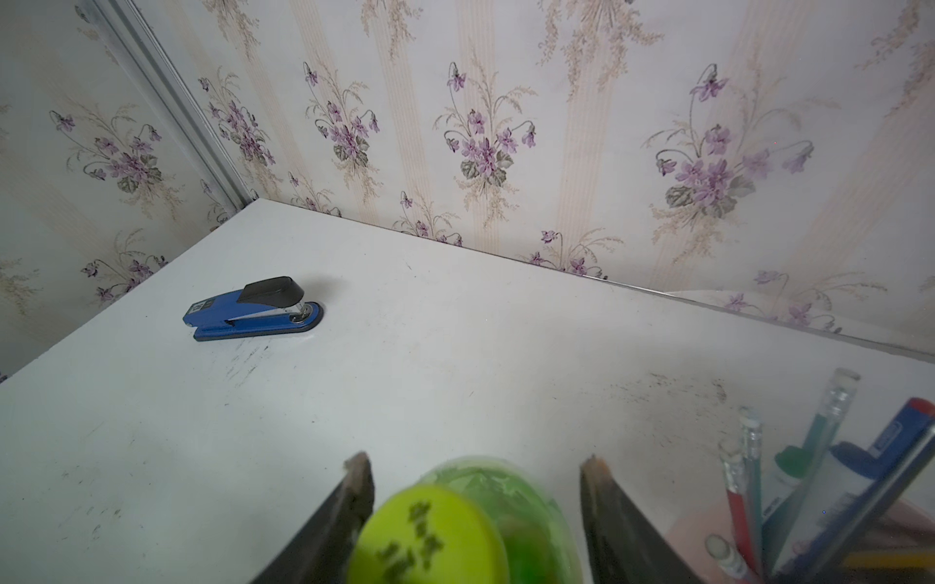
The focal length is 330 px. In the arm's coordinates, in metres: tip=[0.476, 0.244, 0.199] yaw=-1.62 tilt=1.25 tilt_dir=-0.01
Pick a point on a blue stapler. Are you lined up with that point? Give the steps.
Blue stapler: at (264, 309)
Going straight down, the gripper lands at: (502, 572)
Error right in the picture ~ -0.256 m
Error up in the picture ~ 0.216 m
Picture right, in the arm's axes = (cos(yaw), sin(yaw)) = (cos(-1.62), sin(-1.62)) = (-0.049, -0.999)
Picture up, in the arm's axes = (-sin(yaw), cos(yaw)) = (0.999, -0.049)
Move = error right * picture right + error up * picture up = -0.256 * (-0.049, -0.999) + 0.216 * (0.999, -0.049) = (0.228, 0.245) m
New position = tip + move = (0.476, 0.244) + (0.228, 0.245) = (0.704, 0.489) m
Length of the move = sqrt(0.228**2 + 0.245**2) = 0.335 m
Lined up (within 0.02 m)? 0.335 >= 0.02, so no
